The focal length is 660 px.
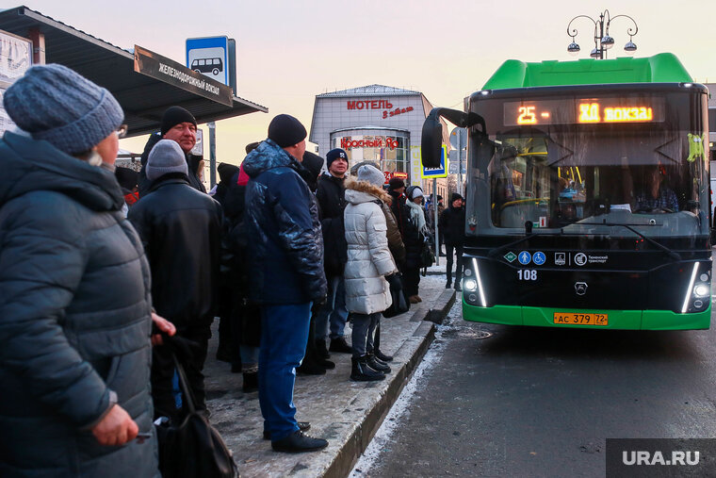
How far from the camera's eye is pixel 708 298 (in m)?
6.48

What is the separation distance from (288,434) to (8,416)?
207cm

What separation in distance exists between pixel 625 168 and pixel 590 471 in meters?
3.62

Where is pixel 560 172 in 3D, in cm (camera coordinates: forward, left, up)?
(670, -206, 68)

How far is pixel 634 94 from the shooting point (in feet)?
21.7

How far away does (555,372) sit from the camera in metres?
6.34

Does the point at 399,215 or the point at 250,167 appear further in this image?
the point at 399,215

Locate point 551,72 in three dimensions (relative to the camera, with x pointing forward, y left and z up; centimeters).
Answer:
(736, -217, 187)

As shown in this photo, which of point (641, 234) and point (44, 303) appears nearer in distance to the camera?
point (44, 303)

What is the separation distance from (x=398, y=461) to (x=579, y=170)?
386 centimetres

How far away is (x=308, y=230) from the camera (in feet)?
11.8

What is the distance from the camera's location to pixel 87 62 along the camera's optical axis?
7141 mm

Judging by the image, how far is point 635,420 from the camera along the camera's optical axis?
4805 millimetres

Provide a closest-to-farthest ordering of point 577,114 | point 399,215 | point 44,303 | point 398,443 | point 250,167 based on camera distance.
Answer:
point 44,303
point 250,167
point 398,443
point 577,114
point 399,215

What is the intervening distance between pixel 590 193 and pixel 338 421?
3773mm

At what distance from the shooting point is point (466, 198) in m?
7.19

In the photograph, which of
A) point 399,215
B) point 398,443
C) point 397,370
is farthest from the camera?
point 399,215

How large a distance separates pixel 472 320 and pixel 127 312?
18.4 feet

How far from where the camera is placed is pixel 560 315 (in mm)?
6715

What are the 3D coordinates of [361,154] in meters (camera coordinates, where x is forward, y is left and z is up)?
(48.00, -0.24, 6.20)

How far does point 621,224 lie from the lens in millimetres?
6461

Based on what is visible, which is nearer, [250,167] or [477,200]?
[250,167]

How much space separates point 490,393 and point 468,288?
66.5 inches
